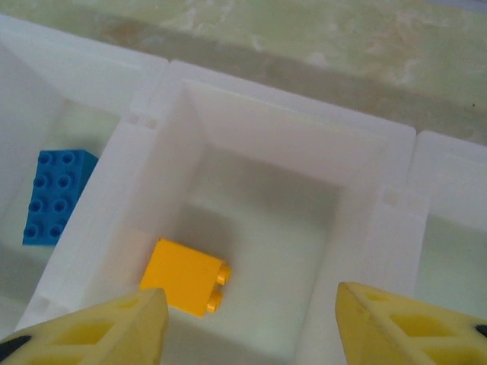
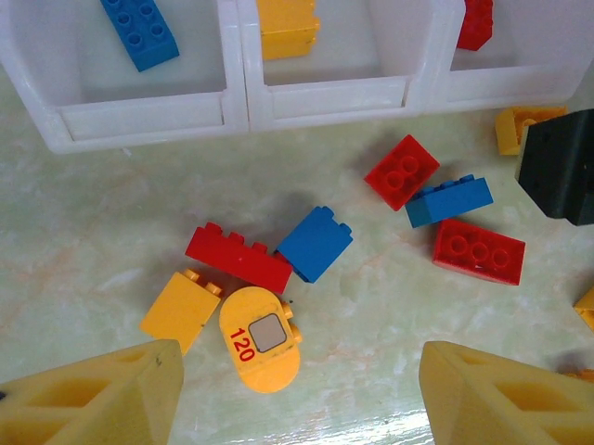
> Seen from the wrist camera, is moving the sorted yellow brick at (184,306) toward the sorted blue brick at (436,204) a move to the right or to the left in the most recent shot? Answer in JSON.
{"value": "right"}
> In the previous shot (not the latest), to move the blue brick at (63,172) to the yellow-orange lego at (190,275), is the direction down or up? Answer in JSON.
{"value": "down"}
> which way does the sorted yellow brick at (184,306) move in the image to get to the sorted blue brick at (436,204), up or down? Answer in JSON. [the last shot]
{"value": "up"}
